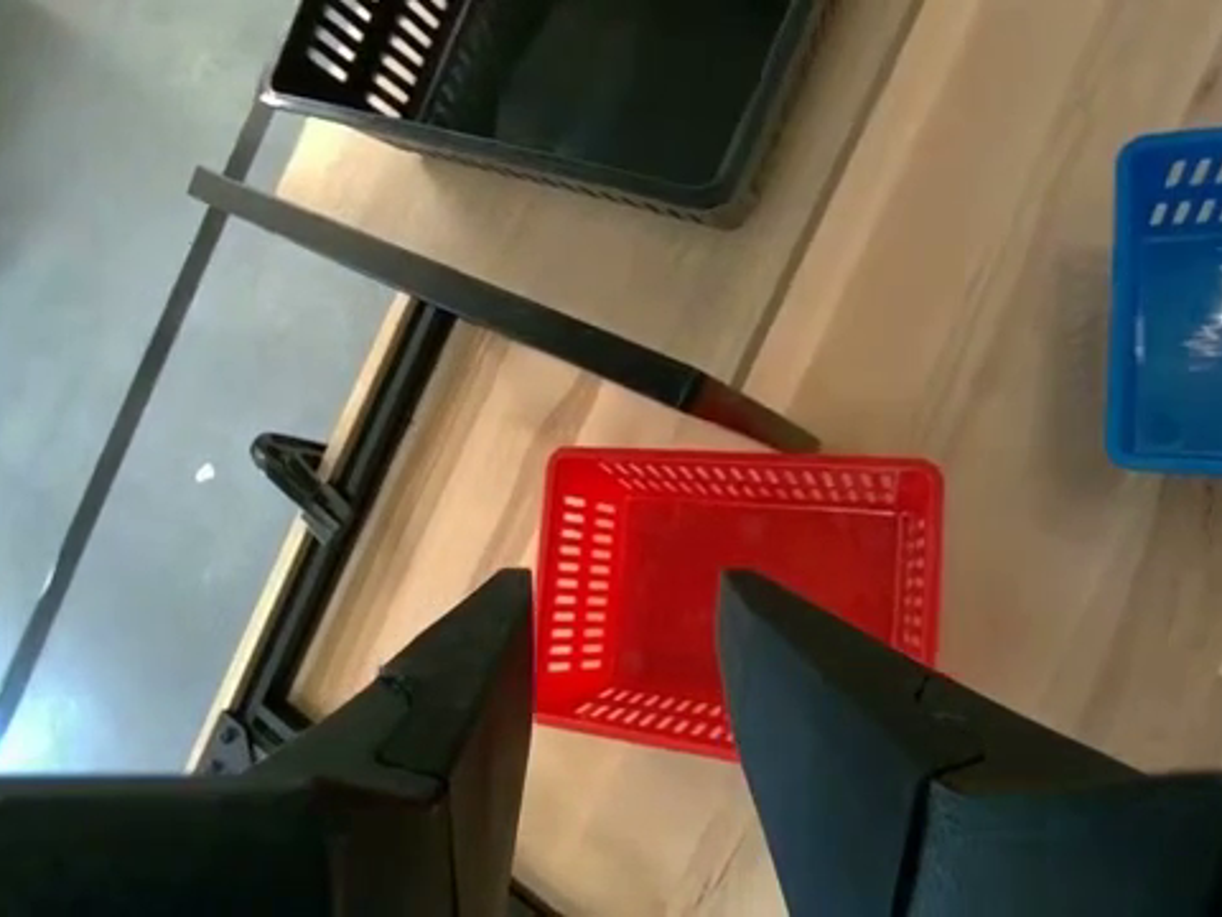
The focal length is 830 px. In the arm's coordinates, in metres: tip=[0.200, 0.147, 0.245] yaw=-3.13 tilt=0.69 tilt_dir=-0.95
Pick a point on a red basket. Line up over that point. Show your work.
Red basket: at (673, 566)
Going straight down, the gripper lands at: (860, 627)
Offset right in the picture ≈ -0.080 m
Offset up in the picture ≈ 0.028 m
Picture right, in the arm's axes = (cos(yaw), sin(yaw)) = (cos(-3.13), sin(-3.13)) = (-1.000, -0.012)
Picture up, in the arm's axes = (-sin(yaw), cos(yaw)) = (0.012, -1.000)
Move = offset right × picture right + offset up × picture up = -0.080 × (-1.000, -0.012) + 0.028 × (0.012, -1.000) = (0.080, -0.027) m
Goal = tip + move = (0.200, 0.147) + (0.080, -0.027) = (0.280, 0.120) m
Length of the move = √(0.080² + (-0.027)²) = 0.084 m
Already lined up (within 0.02 m)? 0.084 ≥ 0.02, so no
